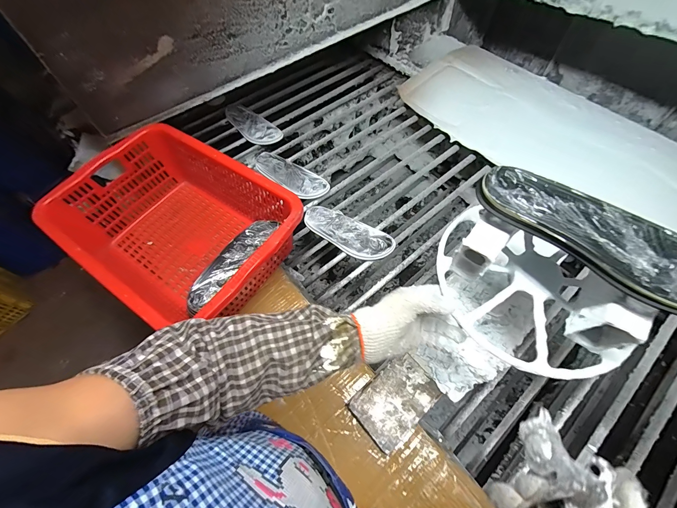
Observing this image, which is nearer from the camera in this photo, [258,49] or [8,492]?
[8,492]

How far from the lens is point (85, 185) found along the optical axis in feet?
2.313

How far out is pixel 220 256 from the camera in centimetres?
65.0

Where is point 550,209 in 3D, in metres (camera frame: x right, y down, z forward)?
(0.253, -0.054, 0.354)

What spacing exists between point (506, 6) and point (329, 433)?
1873 mm

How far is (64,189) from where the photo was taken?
0.685m

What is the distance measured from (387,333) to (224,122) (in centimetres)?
105.8

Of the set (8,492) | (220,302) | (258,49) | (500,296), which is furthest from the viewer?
(258,49)

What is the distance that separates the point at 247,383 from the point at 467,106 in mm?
1077

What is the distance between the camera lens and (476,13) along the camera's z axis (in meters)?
1.451

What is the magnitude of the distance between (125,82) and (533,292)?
964 mm

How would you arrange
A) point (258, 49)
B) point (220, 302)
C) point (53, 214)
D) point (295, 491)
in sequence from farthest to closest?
point (258, 49) > point (53, 214) > point (220, 302) > point (295, 491)

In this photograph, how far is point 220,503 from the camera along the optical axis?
0.753 ft

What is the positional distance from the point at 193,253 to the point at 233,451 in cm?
56.7

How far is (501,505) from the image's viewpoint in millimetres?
260

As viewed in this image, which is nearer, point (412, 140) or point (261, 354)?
point (261, 354)

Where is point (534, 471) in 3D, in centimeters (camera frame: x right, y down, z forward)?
(17.0, 18.9, 25.8)

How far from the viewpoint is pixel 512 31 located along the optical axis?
144.4 cm

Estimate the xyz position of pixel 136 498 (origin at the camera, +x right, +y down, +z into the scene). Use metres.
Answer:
(-0.128, 0.155, 0.189)

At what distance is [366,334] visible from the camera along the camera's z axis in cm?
37.0

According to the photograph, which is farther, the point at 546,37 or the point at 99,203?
the point at 546,37

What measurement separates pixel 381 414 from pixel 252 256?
38.4cm

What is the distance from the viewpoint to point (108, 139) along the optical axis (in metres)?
0.758
